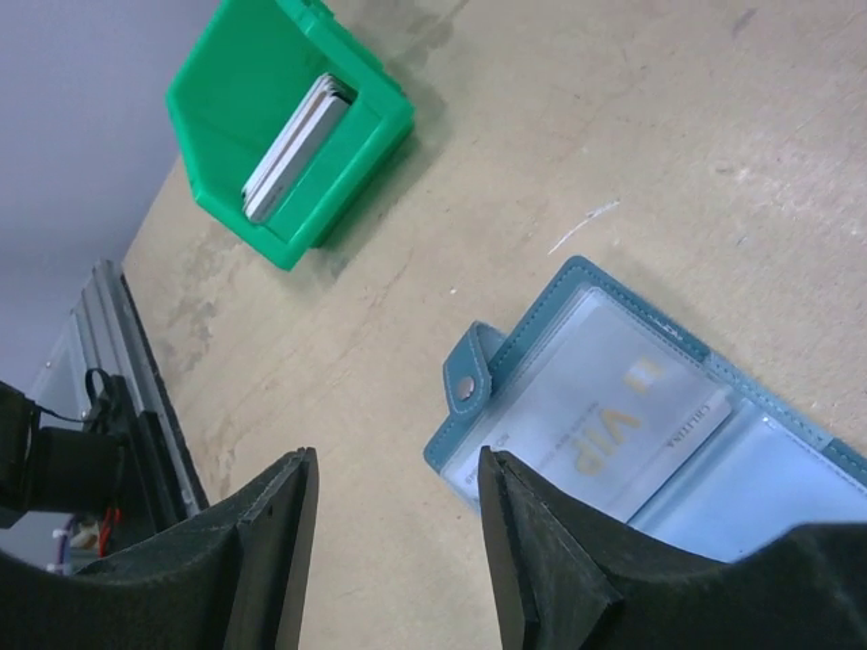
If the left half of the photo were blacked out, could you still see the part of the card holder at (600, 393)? yes
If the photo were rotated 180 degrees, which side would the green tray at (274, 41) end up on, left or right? right
